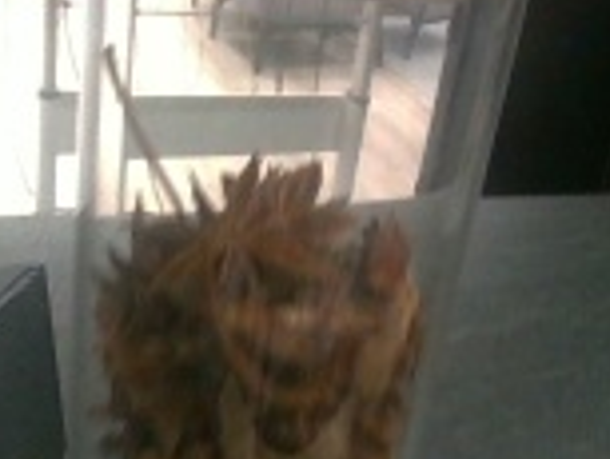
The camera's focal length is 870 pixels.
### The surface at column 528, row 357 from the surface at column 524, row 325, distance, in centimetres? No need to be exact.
roughly 2 cm

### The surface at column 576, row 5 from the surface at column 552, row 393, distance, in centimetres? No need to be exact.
roughly 150 cm

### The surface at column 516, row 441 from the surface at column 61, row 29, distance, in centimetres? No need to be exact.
roughly 182 cm

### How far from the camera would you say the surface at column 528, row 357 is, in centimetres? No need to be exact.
The surface at column 528, row 357 sits about 23 cm away.

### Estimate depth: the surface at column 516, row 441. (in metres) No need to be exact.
Close to 0.20 m.

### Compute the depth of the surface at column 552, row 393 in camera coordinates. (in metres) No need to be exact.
Depth: 0.22 m.

